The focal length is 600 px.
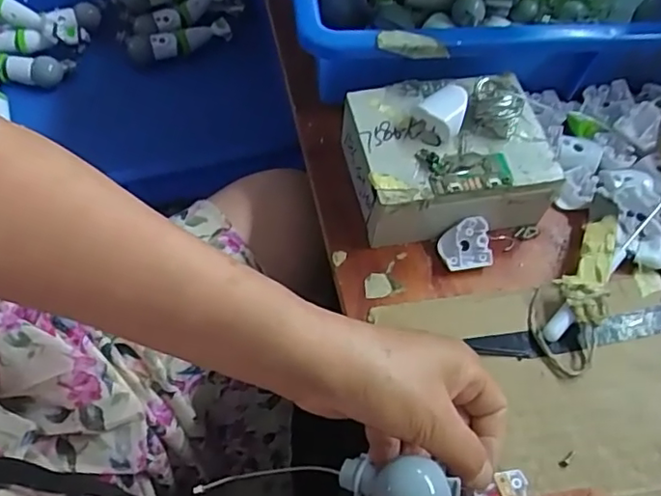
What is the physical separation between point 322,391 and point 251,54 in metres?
0.599

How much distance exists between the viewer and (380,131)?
382 mm

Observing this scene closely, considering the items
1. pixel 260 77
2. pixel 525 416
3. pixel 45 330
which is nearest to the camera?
pixel 525 416

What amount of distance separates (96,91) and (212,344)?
616mm

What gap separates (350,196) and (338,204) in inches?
0.43

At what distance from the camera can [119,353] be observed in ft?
1.323

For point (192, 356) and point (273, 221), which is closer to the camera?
point (192, 356)

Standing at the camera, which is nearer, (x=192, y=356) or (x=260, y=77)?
(x=192, y=356)

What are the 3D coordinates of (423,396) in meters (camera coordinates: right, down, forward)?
(0.042, 0.068, 0.272)

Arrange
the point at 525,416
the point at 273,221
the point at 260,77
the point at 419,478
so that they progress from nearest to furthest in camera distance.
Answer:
the point at 419,478, the point at 525,416, the point at 273,221, the point at 260,77

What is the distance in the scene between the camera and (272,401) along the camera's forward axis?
1.740 ft

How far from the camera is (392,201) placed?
0.356m

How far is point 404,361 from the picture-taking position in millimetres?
275

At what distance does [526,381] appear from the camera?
1.152 feet

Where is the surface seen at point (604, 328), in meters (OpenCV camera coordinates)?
(0.169, 0.050, 0.368)

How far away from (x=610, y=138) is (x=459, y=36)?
0.466 feet

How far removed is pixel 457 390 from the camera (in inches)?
11.51

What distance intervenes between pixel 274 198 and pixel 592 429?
0.862 ft

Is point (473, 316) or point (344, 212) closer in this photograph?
point (473, 316)

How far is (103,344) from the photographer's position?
0.396m

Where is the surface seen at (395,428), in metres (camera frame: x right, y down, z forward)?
(0.030, 0.083, 0.273)

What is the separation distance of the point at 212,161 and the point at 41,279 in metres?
0.508

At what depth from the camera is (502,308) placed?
37.3cm
